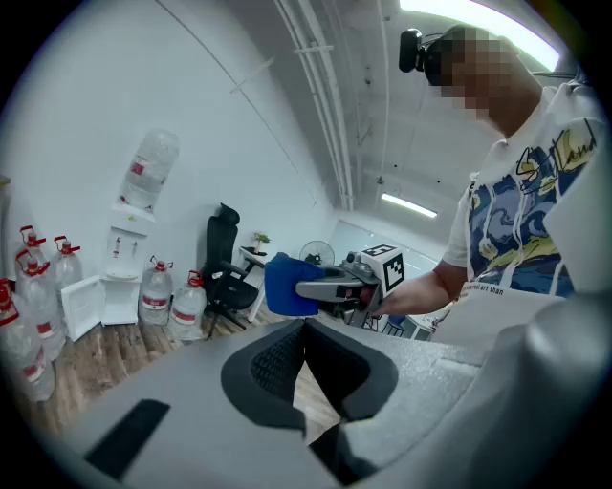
Relative to the camera, the surface at (427, 218) sits at a depth of 328 centimeters.
The camera is separated from the surface at (364, 273) by 22 centimeters.
The camera depth at the surface at (286, 175) is 218 centimeters.
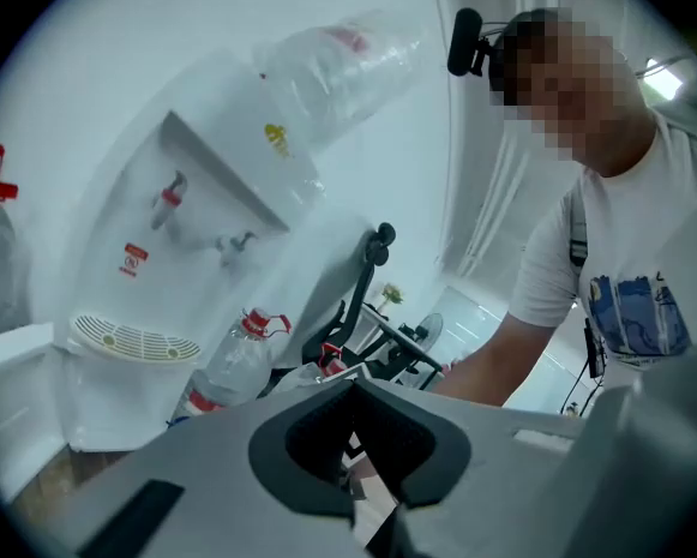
Relative to the camera, the surface at (420, 209) sits at a depth of 154 centimeters.
The camera is separated from the surface at (442, 245) by 287 centimeters.
The camera depth at the surface at (326, 359) is 63 centimeters.
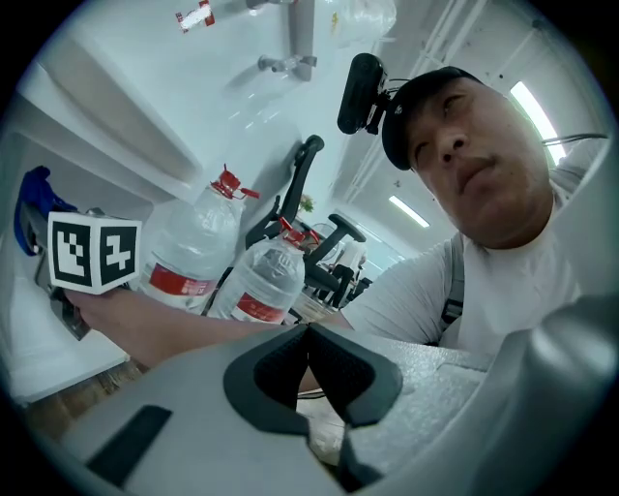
Relative to the camera, the surface at (390, 235) sits at a depth of 425 centimeters.
The camera is separated from the surface at (331, 122) by 118 centimeters.
The camera depth at the surface at (382, 252) is 425 centimeters.
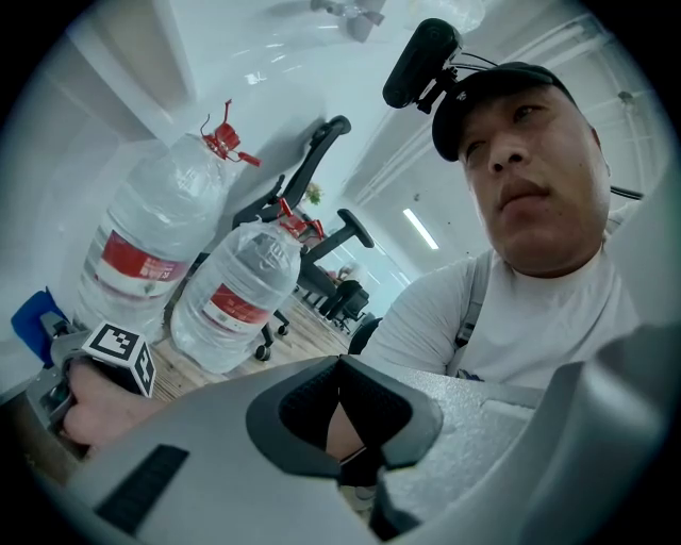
Relative to the camera, the surface at (213, 145) sits at a depth of 22 centimeters.
The camera is separated from the surface at (248, 195) by 78 centimeters.
The camera depth at the surface at (352, 124) is 110 centimeters.
